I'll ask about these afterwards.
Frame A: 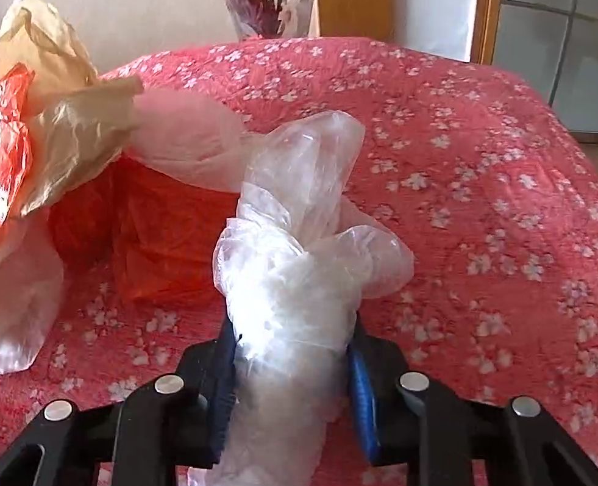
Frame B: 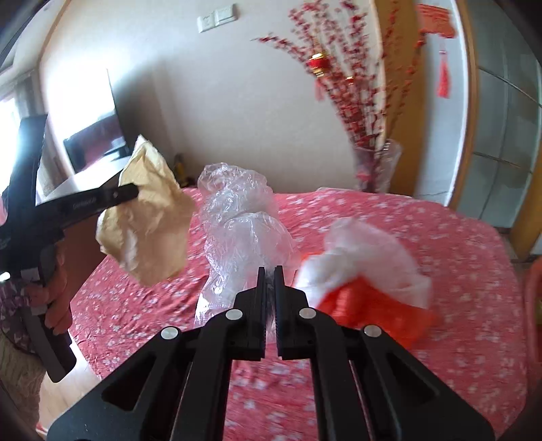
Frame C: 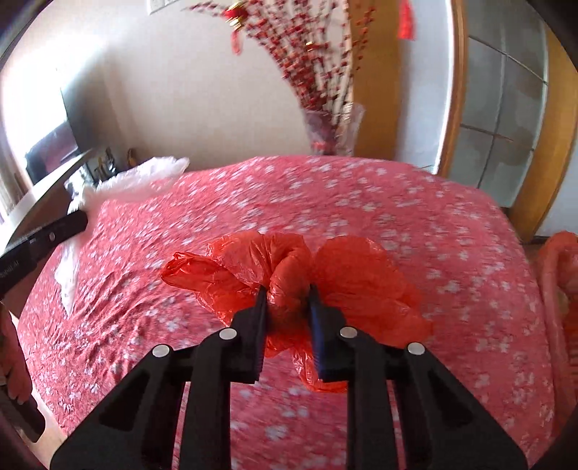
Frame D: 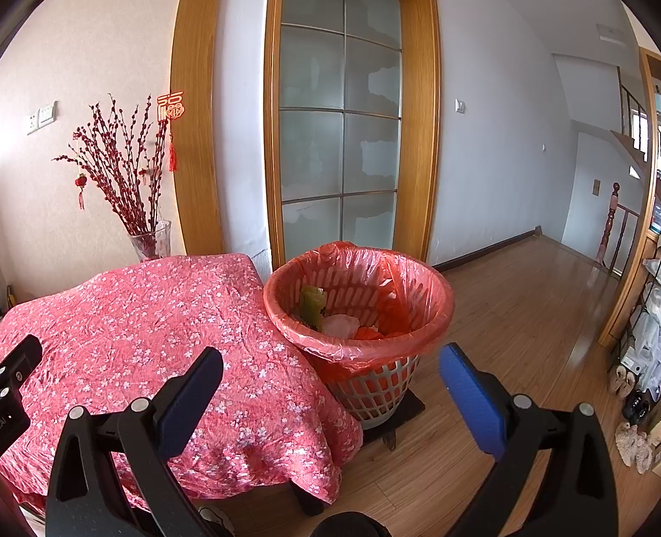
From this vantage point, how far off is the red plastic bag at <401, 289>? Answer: 487 millimeters
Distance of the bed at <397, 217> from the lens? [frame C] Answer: 198 millimeters
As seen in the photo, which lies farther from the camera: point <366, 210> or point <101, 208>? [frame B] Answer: point <366, 210>
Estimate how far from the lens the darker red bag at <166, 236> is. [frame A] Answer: 144 millimeters
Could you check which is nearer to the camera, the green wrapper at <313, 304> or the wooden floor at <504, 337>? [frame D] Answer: the green wrapper
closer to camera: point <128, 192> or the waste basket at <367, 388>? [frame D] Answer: the waste basket at <367, 388>
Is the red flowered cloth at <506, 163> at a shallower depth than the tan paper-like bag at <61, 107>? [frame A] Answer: no
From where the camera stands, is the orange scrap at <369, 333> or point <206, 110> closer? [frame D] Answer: the orange scrap at <369, 333>
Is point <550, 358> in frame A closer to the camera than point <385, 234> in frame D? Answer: yes
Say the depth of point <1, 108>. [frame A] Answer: 134 millimeters
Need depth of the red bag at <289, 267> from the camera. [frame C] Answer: 111 millimeters
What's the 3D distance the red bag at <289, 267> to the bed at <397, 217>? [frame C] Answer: 140 millimeters
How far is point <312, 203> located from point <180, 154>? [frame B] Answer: 965 millimeters
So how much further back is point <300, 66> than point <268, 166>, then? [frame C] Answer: 60 millimeters
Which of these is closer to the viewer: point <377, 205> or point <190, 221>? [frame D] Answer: point <190, 221>
